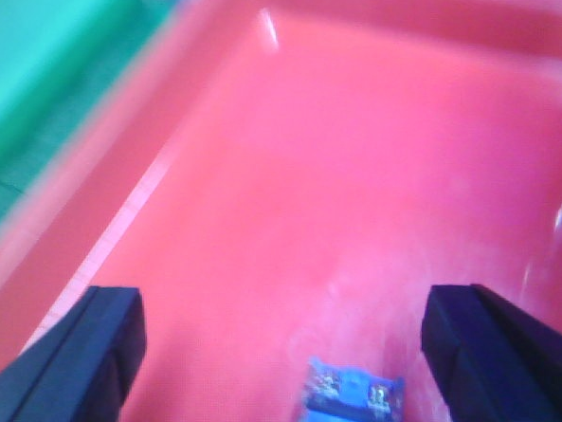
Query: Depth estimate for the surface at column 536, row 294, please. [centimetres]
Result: About 18.8 centimetres.
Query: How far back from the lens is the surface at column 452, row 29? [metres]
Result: About 0.242 metres.
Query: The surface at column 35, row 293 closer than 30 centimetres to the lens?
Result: Yes.
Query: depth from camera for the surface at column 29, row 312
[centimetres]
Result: About 19.7 centimetres.
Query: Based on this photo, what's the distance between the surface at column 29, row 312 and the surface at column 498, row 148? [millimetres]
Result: About 221 millimetres.
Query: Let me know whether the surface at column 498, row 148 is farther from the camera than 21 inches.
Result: No.
